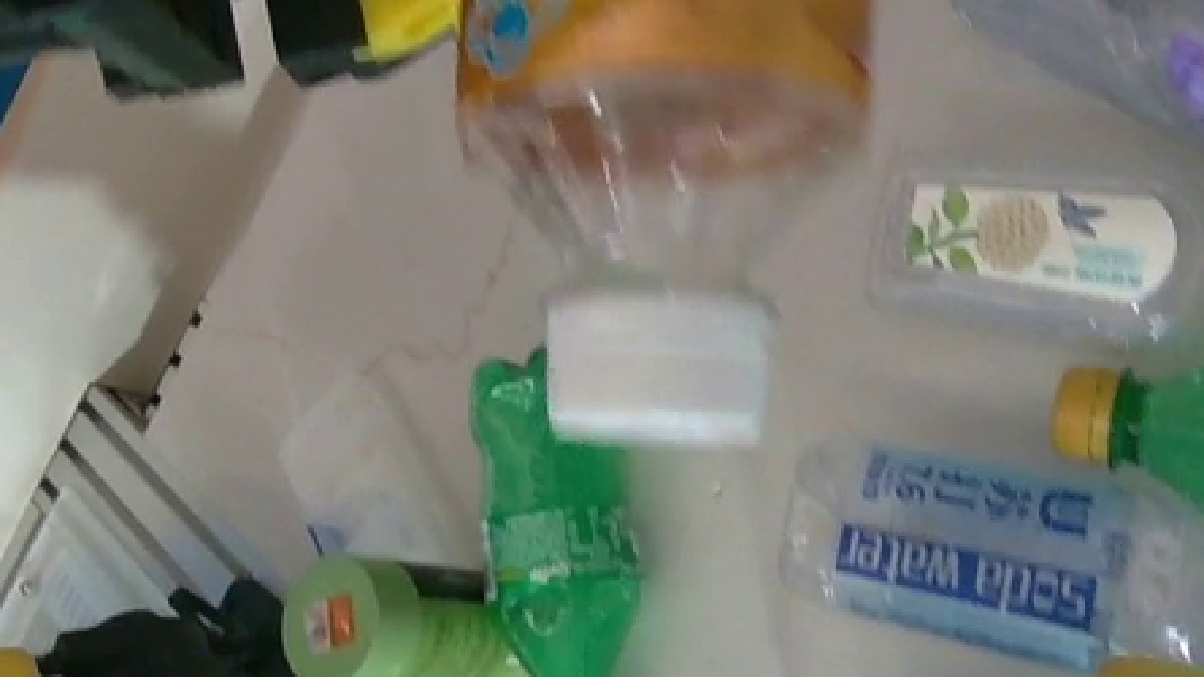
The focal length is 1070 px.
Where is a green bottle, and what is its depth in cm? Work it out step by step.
Pixel: (564, 553)
Endpoints: (490, 566), (638, 550)
Size in the image = √((638 - 490)² + (566 - 550)²) = 149 px
Physical size ≈ 5.8 cm
Depth = focal length · physical size / size in the image = 1070 · 5.8 / 149 = 41.7 cm
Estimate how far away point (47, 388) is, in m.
0.686
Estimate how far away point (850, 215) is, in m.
0.428
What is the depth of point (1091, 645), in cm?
29.6
